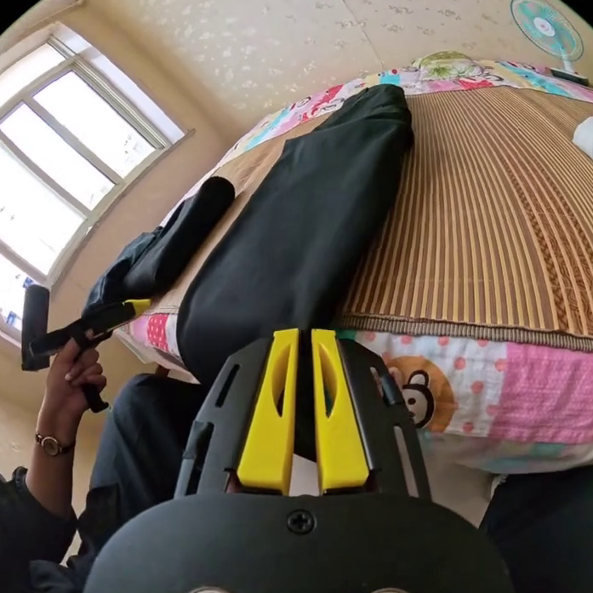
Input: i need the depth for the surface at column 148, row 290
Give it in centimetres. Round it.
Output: I'd estimate 44 cm.
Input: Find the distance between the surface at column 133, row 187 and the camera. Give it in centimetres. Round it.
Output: 123 cm.
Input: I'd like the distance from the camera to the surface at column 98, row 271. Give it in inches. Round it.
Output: Somewhere near 44 in.
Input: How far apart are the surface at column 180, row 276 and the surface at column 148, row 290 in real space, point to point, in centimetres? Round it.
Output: My estimate is 10 cm.
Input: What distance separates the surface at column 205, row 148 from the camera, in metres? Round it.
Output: The depth is 1.52 m.
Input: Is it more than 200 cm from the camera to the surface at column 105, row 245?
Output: No
